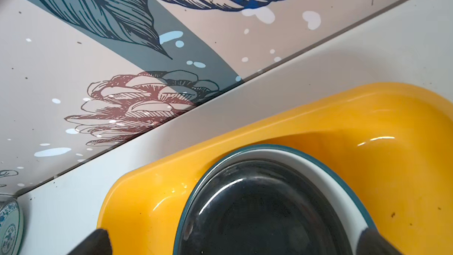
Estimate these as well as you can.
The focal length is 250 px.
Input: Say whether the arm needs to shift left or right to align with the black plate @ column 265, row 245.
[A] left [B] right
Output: B
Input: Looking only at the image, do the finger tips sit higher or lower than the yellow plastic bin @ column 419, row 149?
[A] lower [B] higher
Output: A
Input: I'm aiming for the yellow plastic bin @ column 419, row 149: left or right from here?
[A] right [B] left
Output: A
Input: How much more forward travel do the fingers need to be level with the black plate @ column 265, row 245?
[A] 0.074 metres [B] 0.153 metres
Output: A
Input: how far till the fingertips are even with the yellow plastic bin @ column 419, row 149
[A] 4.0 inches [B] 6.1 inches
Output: A
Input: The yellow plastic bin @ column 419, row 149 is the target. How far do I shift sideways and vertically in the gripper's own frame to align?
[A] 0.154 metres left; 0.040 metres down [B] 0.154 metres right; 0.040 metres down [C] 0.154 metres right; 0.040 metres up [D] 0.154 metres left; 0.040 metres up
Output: B
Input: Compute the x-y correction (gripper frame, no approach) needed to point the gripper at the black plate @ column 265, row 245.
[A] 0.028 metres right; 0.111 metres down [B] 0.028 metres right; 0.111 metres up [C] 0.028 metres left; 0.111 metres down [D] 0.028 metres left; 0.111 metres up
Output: A
